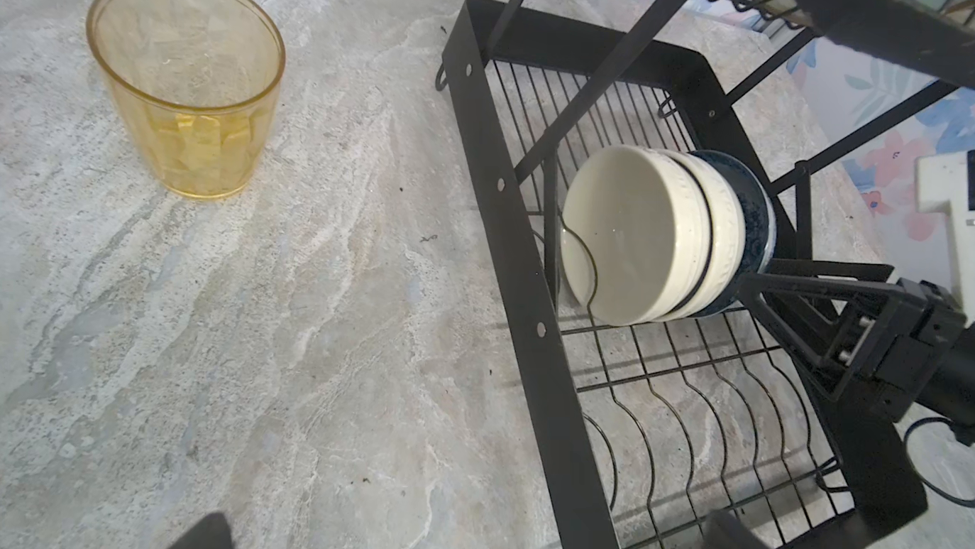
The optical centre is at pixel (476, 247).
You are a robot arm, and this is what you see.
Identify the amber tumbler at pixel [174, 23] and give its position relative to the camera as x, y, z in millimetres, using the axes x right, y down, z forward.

[-157, -120, 255]

